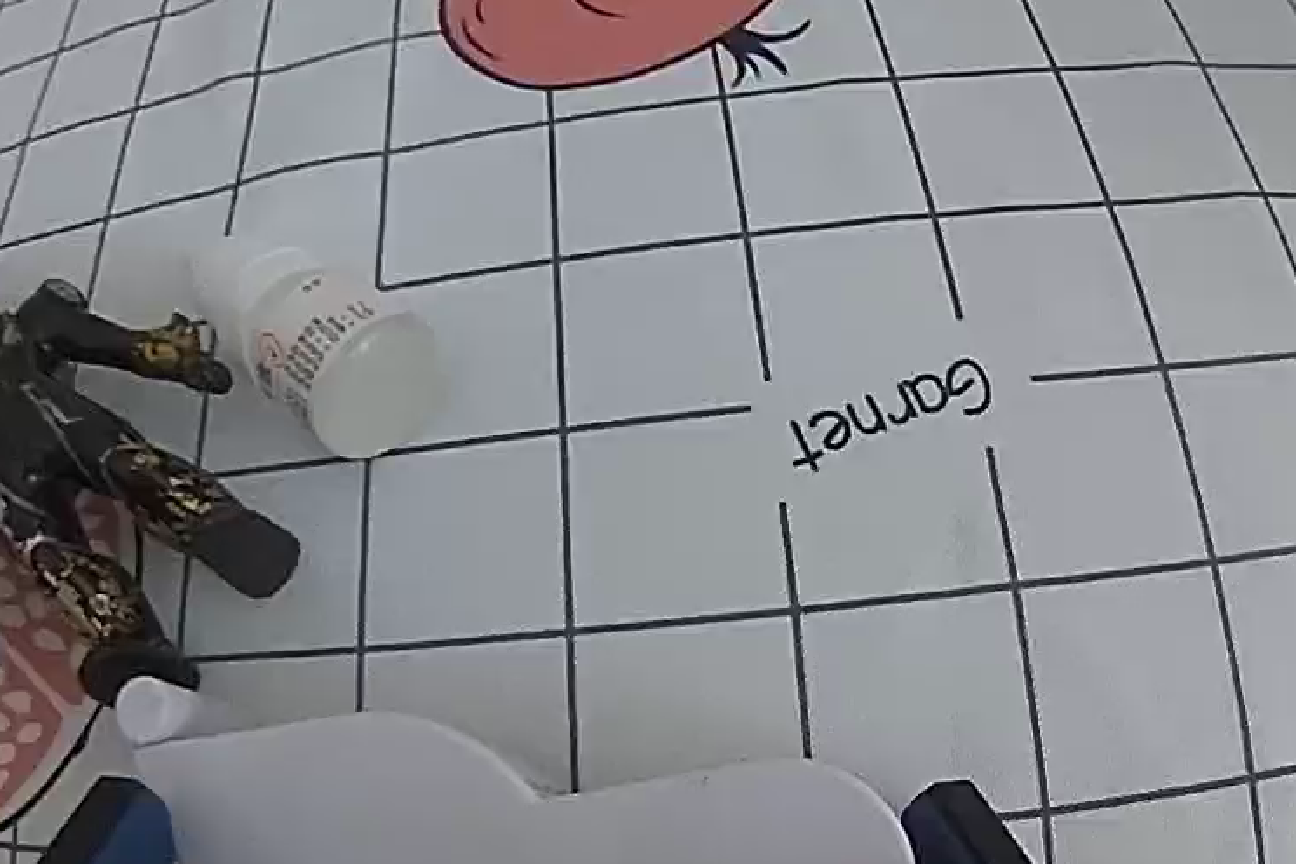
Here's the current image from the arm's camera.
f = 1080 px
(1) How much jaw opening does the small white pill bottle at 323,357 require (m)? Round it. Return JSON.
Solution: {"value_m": 0.02}
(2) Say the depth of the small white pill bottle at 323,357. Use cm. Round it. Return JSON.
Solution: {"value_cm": 14}
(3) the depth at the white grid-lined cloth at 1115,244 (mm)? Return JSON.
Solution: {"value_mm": 142}
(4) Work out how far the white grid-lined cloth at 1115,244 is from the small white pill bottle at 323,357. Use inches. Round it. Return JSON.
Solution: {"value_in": 5}
